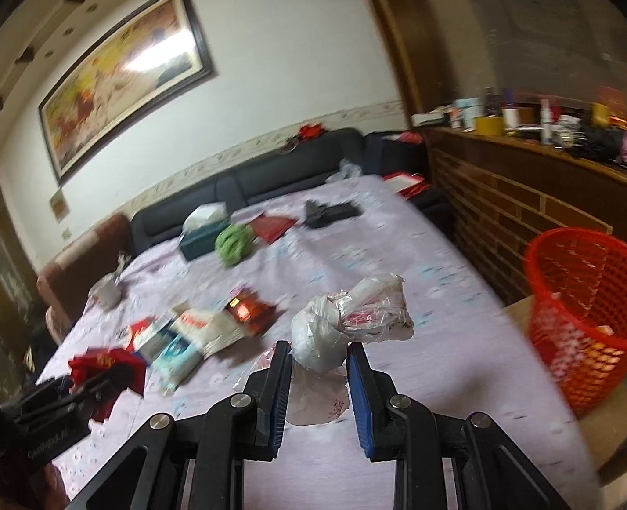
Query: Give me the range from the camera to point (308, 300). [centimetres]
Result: Its depth is about 33.5 centimetres.
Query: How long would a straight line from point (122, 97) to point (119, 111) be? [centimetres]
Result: That's roughly 11.4 centimetres.
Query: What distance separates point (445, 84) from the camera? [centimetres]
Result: Estimated at 103.7 centimetres.
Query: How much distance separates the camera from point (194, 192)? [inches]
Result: I'd estimate 64.1 inches.
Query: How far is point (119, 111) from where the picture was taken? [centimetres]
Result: Roughly 148.3 centimetres from the viewpoint.
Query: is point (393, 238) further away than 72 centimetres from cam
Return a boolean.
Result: false
